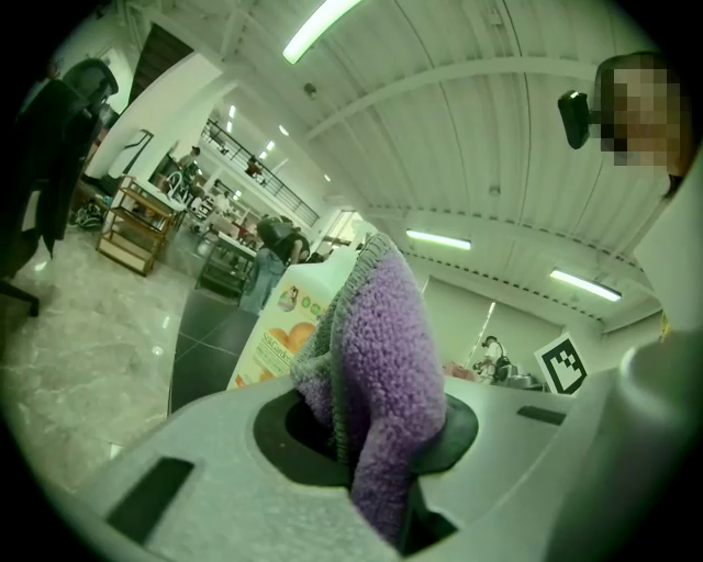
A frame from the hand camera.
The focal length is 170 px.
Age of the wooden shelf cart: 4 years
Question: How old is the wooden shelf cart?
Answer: 4 years

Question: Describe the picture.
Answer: A fisheye view of a large workspace shows a fuzzy purple cloth in front of a white bottle, with desks, people and a balcony behind.

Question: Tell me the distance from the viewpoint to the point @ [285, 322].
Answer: approximately 0.17 metres

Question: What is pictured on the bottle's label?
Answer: Orange fruit

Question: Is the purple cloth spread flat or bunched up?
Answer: It is bunched up and sticking upward.

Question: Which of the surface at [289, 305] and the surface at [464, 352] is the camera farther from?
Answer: the surface at [464, 352]

